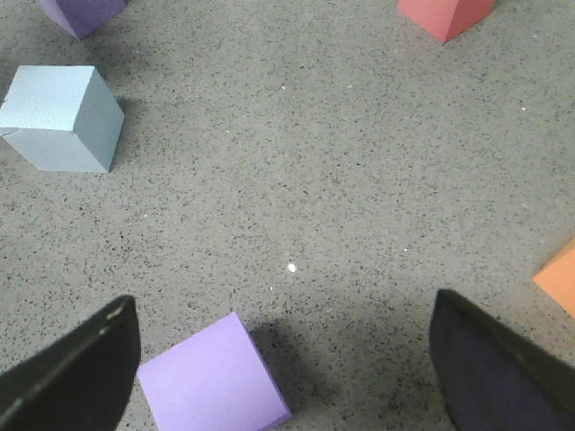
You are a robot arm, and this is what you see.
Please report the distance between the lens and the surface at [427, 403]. 10.9 inches
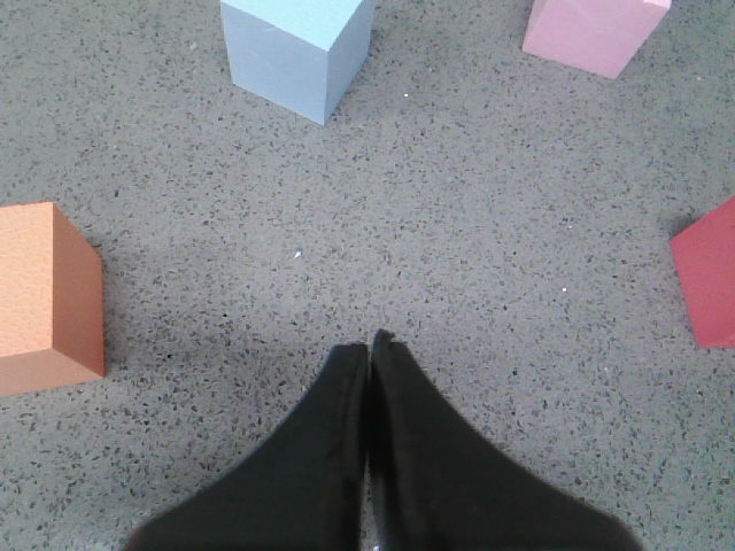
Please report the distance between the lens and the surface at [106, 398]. 10.0 inches
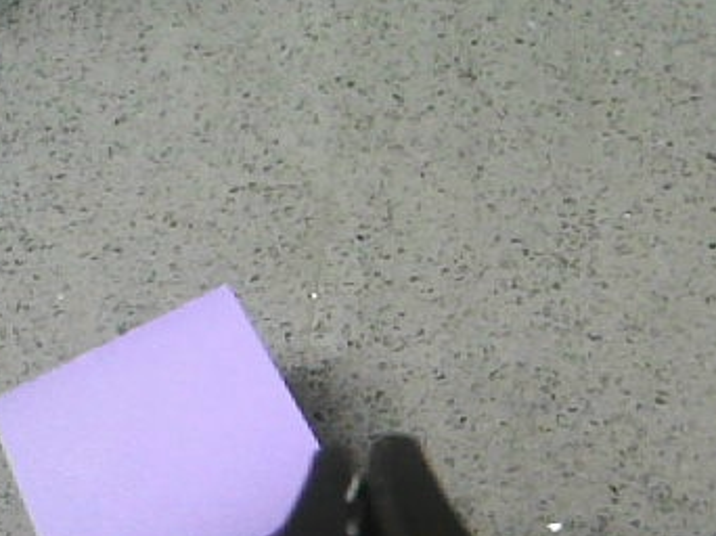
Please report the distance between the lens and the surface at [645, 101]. 13.6 inches
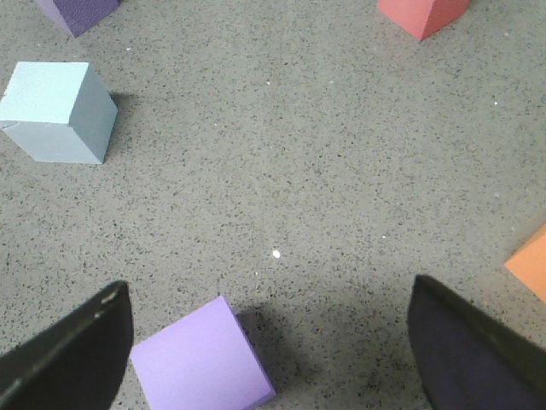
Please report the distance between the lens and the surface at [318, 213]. 13.2 inches
